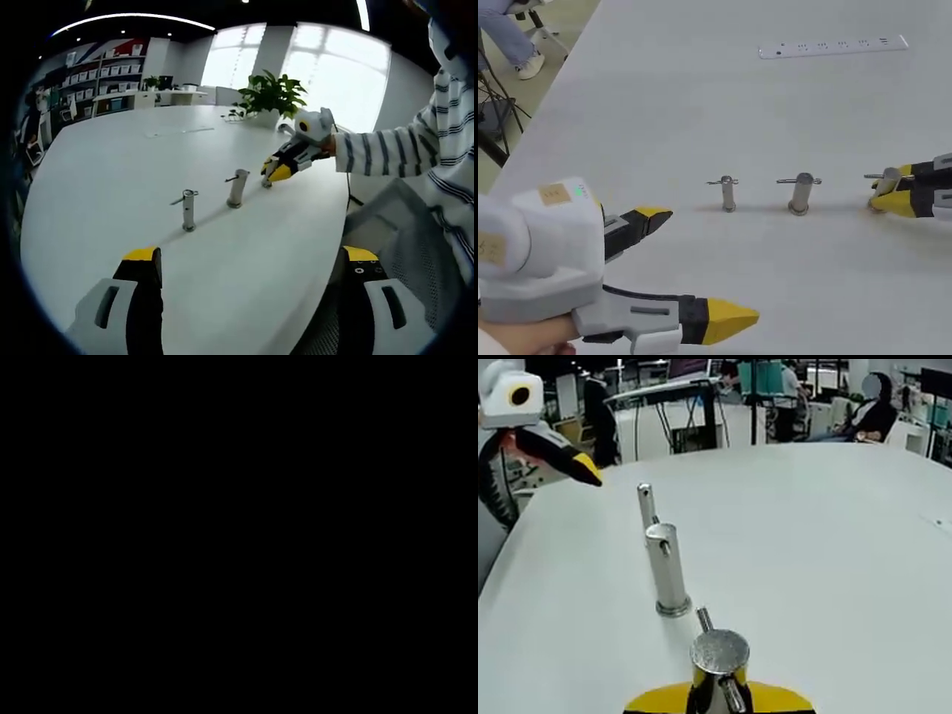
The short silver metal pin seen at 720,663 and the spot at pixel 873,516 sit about 327 millimetres from each other.
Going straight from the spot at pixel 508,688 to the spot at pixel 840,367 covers 6561 millimetres.
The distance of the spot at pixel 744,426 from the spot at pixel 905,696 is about 2167 millimetres.
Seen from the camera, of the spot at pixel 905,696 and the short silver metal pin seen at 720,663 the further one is the spot at pixel 905,696.
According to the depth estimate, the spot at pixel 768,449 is 638 millimetres from the camera.
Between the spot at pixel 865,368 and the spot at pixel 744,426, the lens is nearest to the spot at pixel 744,426.
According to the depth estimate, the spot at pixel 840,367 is 4691 millimetres from the camera.
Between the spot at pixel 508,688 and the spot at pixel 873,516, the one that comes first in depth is the spot at pixel 508,688.
